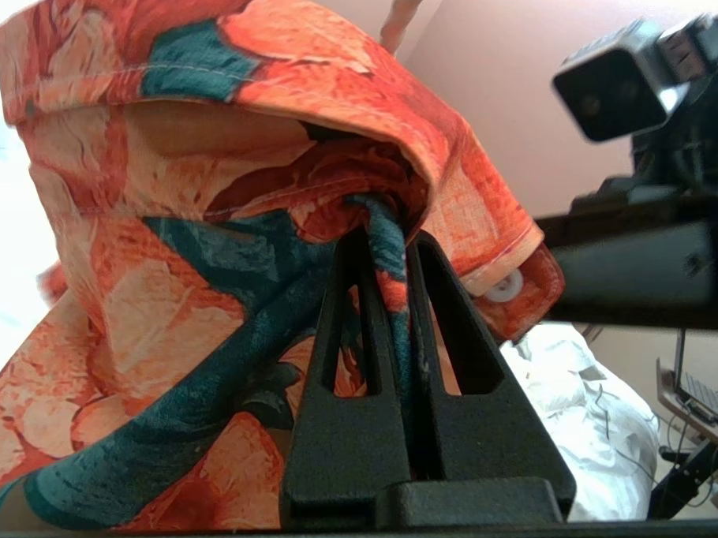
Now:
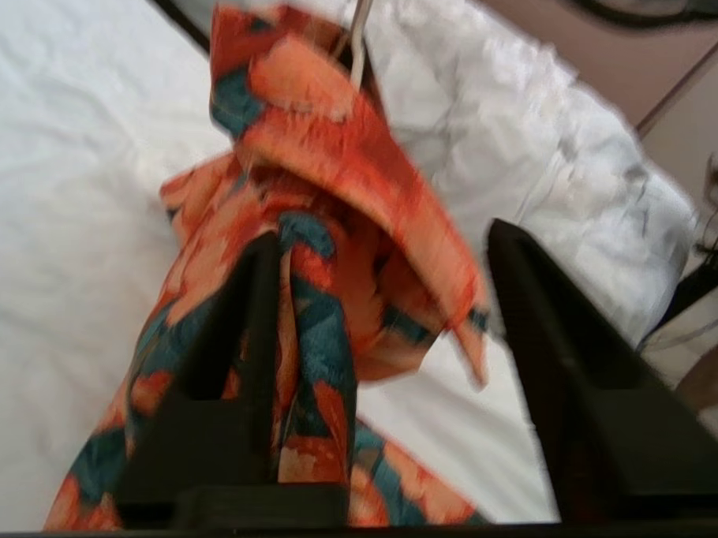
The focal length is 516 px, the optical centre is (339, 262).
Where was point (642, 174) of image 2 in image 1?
[597, 373]
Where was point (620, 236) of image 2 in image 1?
[584, 437]
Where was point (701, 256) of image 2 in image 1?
[669, 460]
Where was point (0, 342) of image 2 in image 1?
out of view
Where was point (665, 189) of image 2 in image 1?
[622, 388]
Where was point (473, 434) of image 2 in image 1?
out of view
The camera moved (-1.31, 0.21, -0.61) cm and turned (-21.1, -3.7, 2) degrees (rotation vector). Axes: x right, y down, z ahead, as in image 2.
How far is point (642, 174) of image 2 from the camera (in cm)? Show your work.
Same point in image 1: (597, 373)
Lens distortion: small
Corrected for the turn = (597, 373) rotated by (21.1, 3.7, -2) degrees = (639, 171)
Parallax in x = 639 - 642 = -3 px, too small to triangulate
Estimated depth ≈ 147.5 cm
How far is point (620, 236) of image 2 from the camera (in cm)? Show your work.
Same point in image 1: (584, 437)
Lens distortion: small
Corrected for the turn = (584, 437) rotated by (21.1, 3.7, -2) degrees = (615, 234)
Parallax in x = 615 - 620 = -5 px, too small to triangulate
Estimated depth ≈ 110.2 cm
